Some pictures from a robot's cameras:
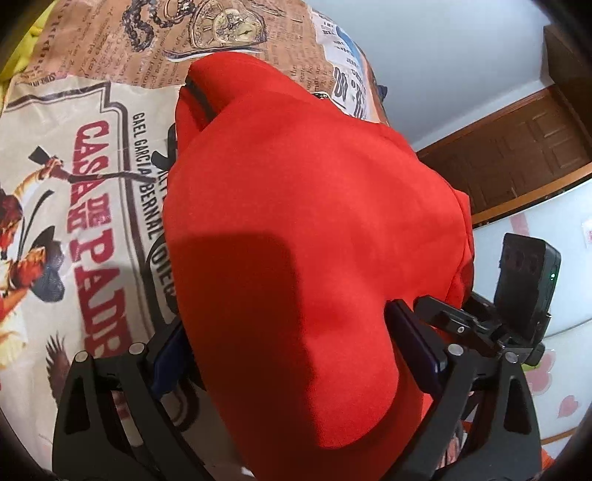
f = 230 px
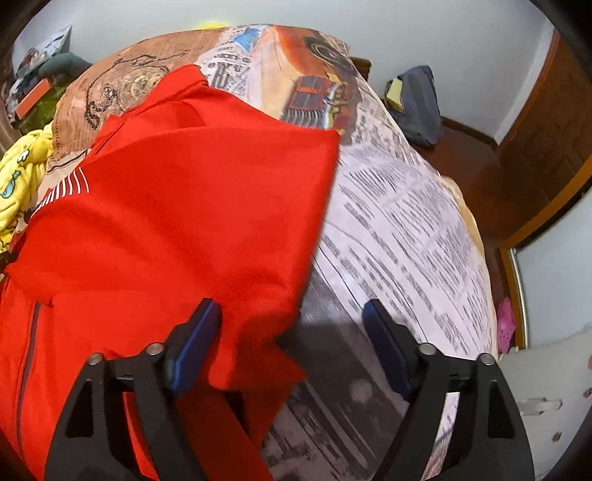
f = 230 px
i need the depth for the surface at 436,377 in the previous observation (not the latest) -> The camera is 2.3 in from the surface at 436,377 in the previous observation (not the latest).
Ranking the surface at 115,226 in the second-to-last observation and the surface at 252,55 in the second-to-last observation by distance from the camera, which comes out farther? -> The surface at 252,55 in the second-to-last observation is farther.
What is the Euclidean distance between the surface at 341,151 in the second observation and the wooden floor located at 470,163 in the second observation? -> Looks like 58.3 in.
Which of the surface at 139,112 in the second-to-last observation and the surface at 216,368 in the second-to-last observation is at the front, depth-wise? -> The surface at 216,368 in the second-to-last observation is nearer the lens.
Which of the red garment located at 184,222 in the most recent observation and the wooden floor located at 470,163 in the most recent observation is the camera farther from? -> The wooden floor is further away.
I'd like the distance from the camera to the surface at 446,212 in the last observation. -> The depth is 6.9 in.
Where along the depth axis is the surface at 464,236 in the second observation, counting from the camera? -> It's about 6.5 in away.
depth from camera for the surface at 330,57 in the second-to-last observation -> Looks like 10.4 in.
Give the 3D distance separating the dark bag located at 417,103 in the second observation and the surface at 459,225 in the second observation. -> About 45.6 in apart.
